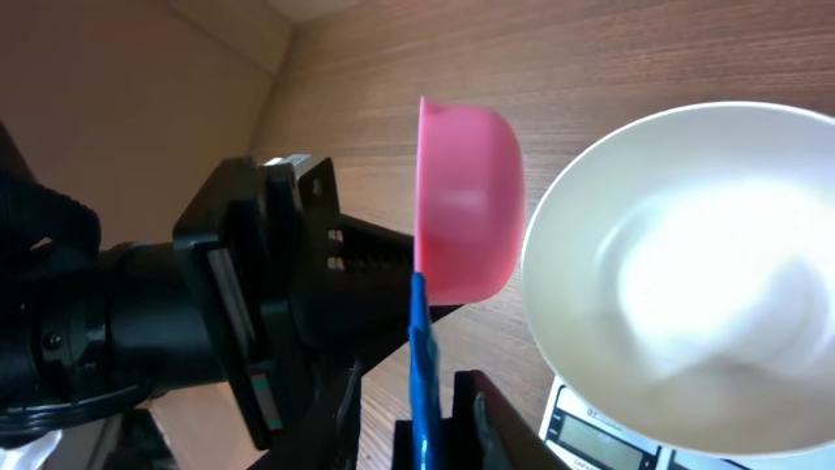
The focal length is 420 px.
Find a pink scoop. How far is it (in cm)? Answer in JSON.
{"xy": [471, 176], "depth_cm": 11.9}
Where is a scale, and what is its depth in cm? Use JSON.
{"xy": [590, 441], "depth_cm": 27.9}
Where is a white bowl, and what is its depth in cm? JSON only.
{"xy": [680, 253], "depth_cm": 26.0}
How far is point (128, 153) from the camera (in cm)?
67.6
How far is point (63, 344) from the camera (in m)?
0.134
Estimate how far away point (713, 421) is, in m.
0.203
